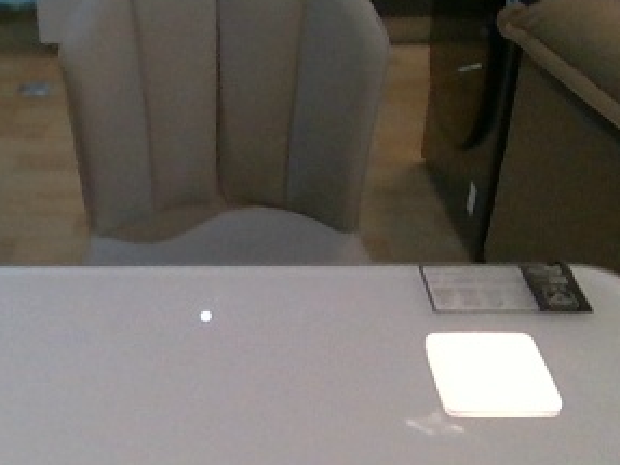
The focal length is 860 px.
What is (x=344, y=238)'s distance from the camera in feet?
4.474

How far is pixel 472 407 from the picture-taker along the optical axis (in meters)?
0.663

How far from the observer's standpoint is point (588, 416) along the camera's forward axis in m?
0.666

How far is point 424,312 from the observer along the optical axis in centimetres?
76.7

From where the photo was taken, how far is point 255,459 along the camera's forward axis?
0.595 m

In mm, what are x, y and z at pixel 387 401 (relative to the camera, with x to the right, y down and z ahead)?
(58, 129, 663)

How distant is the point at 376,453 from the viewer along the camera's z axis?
2.009 feet

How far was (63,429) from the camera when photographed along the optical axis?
0.604m

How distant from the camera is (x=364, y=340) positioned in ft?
2.382

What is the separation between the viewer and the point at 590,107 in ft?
5.047
